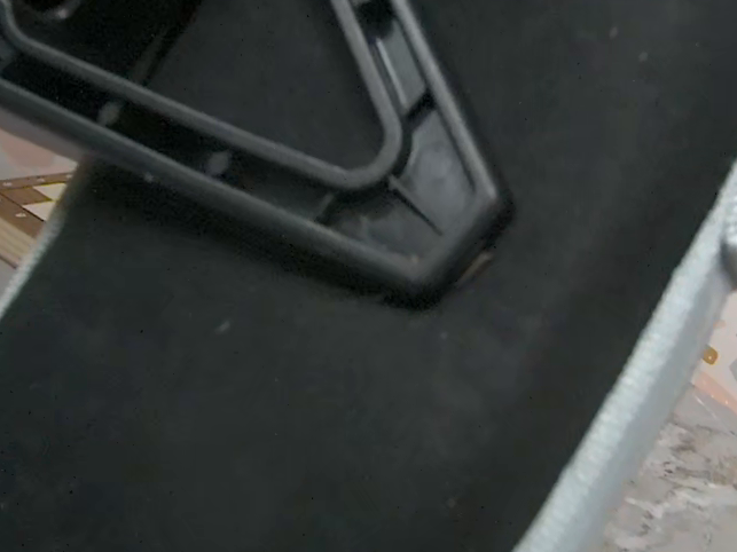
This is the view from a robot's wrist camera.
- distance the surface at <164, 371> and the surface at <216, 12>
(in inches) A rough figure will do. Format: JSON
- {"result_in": 2}
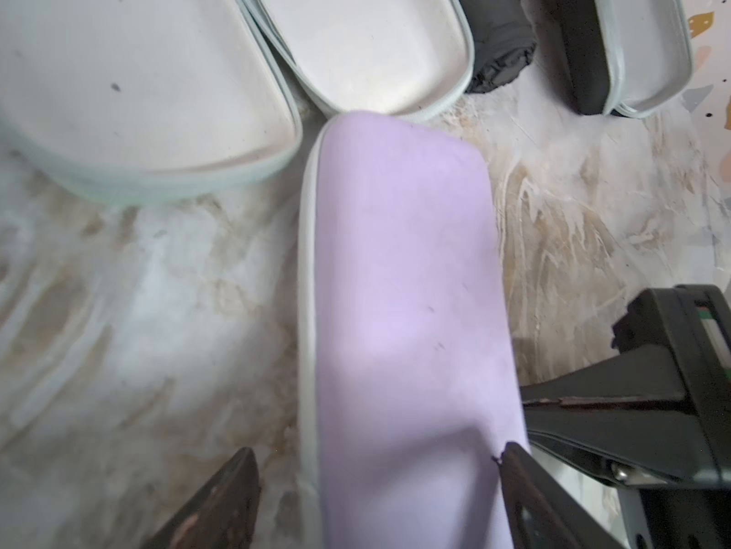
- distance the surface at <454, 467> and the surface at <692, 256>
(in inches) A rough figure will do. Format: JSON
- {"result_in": 16}
